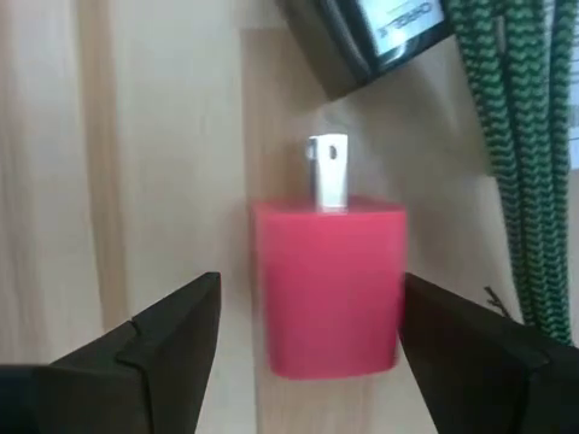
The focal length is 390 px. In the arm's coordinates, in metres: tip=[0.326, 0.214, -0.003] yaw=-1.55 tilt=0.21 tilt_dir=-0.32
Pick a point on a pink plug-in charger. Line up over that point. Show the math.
Pink plug-in charger: at (329, 289)
Spot straight below the gripper: (310, 285)
Error right in the picture ≈ 0.001 m
Error up in the picture ≈ 0.006 m
Picture right, in the arm's axes = (cos(yaw), sin(yaw)) = (cos(-1.55), sin(-1.55)) = (0.021, -1.000)
Picture up, in the arm's axes = (-sin(yaw), cos(yaw)) = (1.000, 0.021)
Move = error right × picture right + error up × picture up = 0.001 × (0.021, -1.000) + 0.006 × (1.000, 0.021) = (0.006, -0.001) m
Target = tip + move = (0.326, 0.214) + (0.006, -0.001) = (0.332, 0.213) m
Distance to move = √(0.006² + (-0.001)²) = 0.006 m
Lined up already (within 0.02 m)? 0.006 < 0.02, so yes
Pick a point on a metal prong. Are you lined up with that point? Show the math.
Metal prong: at (327, 172)
Spot straight below the gripper: (310, 285)
Error right in the picture ≈ 0.002 m
Error up in the picture ≈ 0.032 m
Picture right, in the arm's axes = (cos(yaw), sin(yaw)) = (cos(-1.55), sin(-1.55)) = (0.021, -1.000)
Picture up, in the arm's axes = (-sin(yaw), cos(yaw)) = (1.000, 0.021)
Move = error right × picture right + error up × picture up = 0.002 × (0.021, -1.000) + 0.032 × (1.000, 0.021) = (0.032, -0.001) m
Target = tip + move = (0.326, 0.214) + (0.032, -0.001) = (0.358, 0.213) m
Distance to move = √(0.032² + (-0.001)²) = 0.032 m
Lined up (within 0.02 m)? 0.032 ≥ 0.02, so no
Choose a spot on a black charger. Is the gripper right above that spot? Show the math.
Black charger: at (368, 35)
Spot straight below the gripper: (310, 285)
Error right in the picture ≈ 0.007 m
Error up in the picture ≈ 0.060 m
Picture right, in the arm's axes = (cos(yaw), sin(yaw)) = (cos(-1.55), sin(-1.55)) = (0.021, -1.000)
Picture up, in the arm's axes = (-sin(yaw), cos(yaw)) = (1.000, 0.021)
Move = error right × picture right + error up × picture up = 0.007 × (0.021, -1.000) + 0.060 × (1.000, 0.021) = (0.060, -0.006) m
Target = tip + move = (0.326, 0.214) + (0.060, -0.006) = (0.386, 0.208) m
Distance to move = √(0.060² + (-0.006)²) = 0.060 m
Lined up (within 0.02 m)? 0.060 ≥ 0.02, so no
